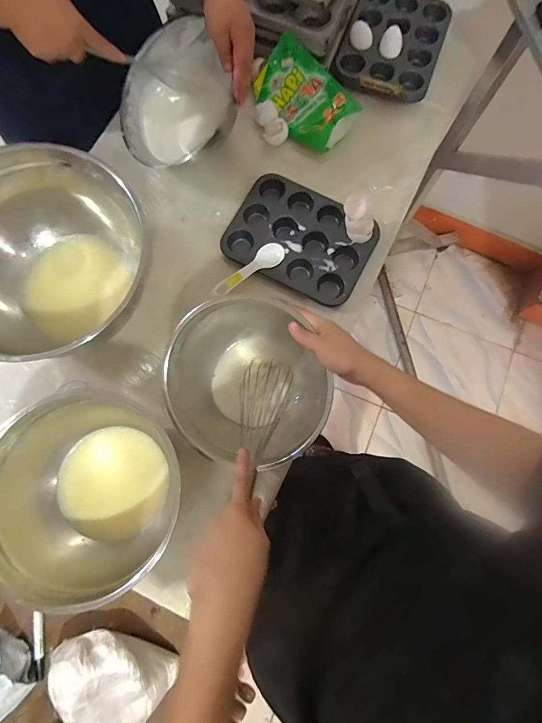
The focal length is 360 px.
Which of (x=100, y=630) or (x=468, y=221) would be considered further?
(x=468, y=221)

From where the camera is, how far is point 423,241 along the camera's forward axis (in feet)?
4.296

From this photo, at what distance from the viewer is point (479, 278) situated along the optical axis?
1.398 metres

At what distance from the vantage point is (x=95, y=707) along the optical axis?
20.32 inches

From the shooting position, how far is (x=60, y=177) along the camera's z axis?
0.516 meters

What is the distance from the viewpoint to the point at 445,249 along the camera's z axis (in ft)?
4.691

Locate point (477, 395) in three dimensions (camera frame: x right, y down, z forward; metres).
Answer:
(0.758, 0.123, 1.335)

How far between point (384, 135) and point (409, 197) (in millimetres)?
138

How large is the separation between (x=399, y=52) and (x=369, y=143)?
0.192 metres

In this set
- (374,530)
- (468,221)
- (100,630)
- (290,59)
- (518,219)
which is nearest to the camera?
(374,530)

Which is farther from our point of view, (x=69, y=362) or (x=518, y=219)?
(x=518, y=219)

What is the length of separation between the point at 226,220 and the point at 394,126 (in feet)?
1.255

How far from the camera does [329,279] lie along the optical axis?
0.654m

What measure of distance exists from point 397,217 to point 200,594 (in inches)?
26.29

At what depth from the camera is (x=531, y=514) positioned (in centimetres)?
30.2

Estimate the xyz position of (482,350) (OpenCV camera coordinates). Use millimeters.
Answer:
(800, -40, 1377)

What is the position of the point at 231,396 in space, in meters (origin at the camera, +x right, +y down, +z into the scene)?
(-0.065, 0.057, 0.596)

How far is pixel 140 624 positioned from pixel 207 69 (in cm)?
97.9

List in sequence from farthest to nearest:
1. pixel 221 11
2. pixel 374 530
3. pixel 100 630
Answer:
pixel 100 630 → pixel 221 11 → pixel 374 530

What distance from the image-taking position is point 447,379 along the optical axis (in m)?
1.340

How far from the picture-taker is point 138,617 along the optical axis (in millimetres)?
632

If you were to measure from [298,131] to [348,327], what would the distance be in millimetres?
796

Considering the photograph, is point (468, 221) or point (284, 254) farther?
point (468, 221)
